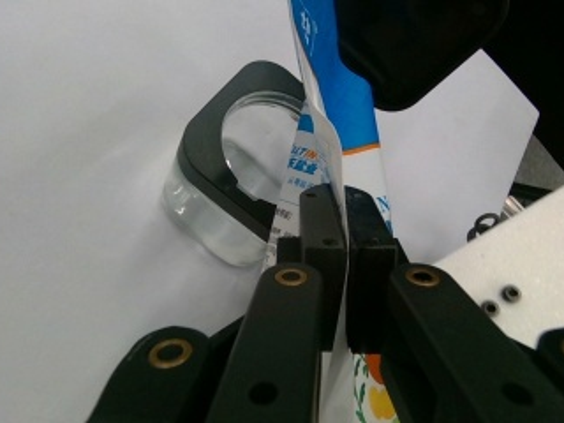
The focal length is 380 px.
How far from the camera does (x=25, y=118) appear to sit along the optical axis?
0.211m

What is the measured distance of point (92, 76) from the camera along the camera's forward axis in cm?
23.3

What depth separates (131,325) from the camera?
0.202m

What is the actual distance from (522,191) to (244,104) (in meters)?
1.409

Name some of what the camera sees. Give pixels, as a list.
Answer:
- clear jar [222, 198]

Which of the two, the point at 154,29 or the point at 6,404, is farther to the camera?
the point at 154,29

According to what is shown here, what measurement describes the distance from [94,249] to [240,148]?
0.354 ft

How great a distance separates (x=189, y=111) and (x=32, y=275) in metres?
0.130

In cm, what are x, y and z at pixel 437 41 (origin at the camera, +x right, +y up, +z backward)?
(6.6, 7.2, -15.9)

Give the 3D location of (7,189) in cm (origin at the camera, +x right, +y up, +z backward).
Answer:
(-14.0, 1.1, -19.8)

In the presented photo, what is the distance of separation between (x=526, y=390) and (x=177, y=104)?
24.2cm

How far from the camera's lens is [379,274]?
8.2 centimetres

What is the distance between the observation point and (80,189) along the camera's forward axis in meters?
0.212

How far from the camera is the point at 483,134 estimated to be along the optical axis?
0.367 meters

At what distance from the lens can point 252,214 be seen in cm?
16.0

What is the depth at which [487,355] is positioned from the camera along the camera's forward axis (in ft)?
0.176

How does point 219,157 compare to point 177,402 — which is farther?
point 219,157

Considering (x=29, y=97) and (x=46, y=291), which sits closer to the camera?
(x=46, y=291)
